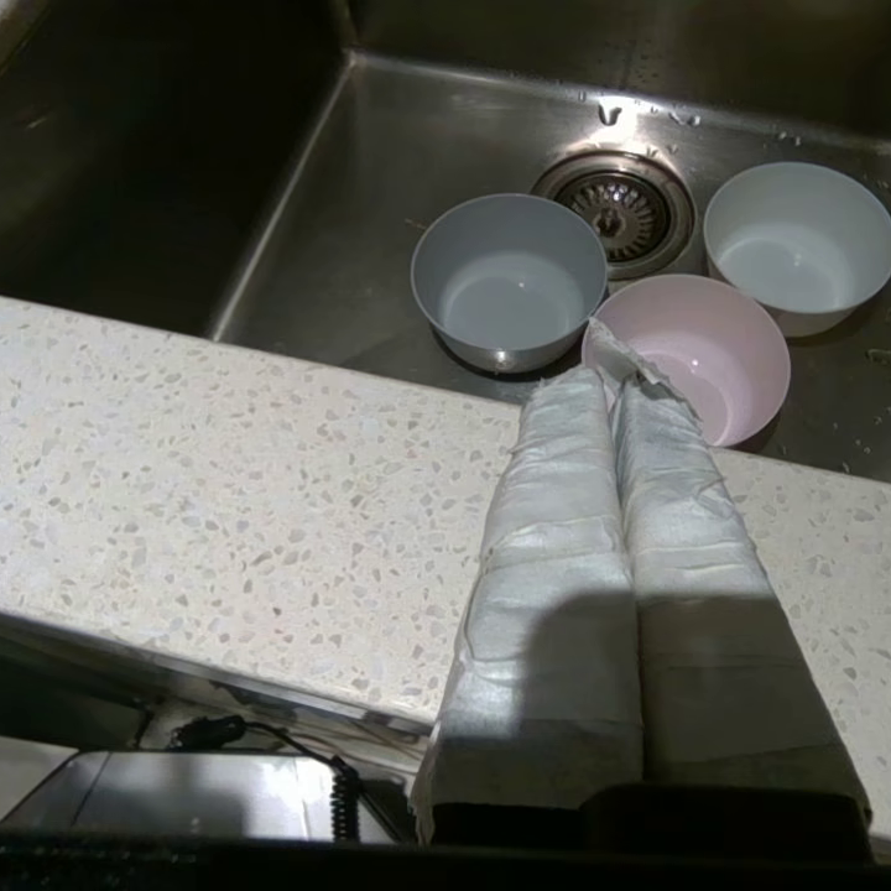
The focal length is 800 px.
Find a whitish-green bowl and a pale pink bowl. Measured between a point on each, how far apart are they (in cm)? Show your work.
Whitish-green bowl: pixel (800, 238), depth ≈ 53.5 cm
Pale pink bowl: pixel (698, 352), depth ≈ 48.8 cm
Offset across the image ≈ 11.4 cm
Depth offset = 53.5 - 48.8 = 4.7 cm
Distance = sqrt(offset across the image^2 + depth offset^2) = sqrt(11.4^2 + 4.7^2) = 12.3 cm
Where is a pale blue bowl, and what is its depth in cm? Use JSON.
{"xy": [509, 276], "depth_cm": 53.0}
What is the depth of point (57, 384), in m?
0.249
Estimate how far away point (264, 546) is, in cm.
22.4
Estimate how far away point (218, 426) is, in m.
0.241
